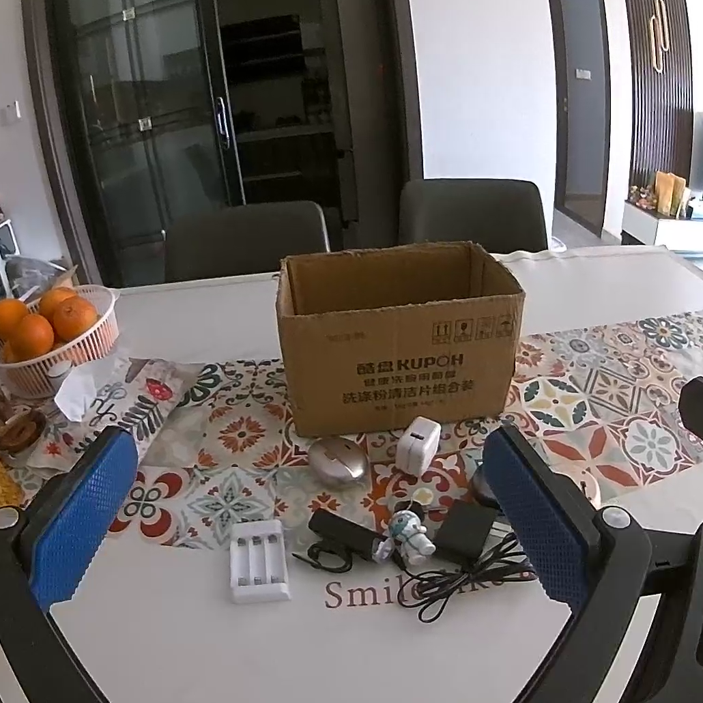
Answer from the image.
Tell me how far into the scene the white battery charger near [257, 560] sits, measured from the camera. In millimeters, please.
about 309 millimeters
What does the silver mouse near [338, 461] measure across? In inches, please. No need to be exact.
about 2 inches
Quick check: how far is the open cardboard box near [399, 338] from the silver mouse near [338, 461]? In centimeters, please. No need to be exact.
about 13 centimeters
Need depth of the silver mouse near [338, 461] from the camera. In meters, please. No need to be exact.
about 0.37 meters
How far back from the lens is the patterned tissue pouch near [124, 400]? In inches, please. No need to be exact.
about 17 inches
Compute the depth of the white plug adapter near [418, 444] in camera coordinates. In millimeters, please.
about 358 millimeters
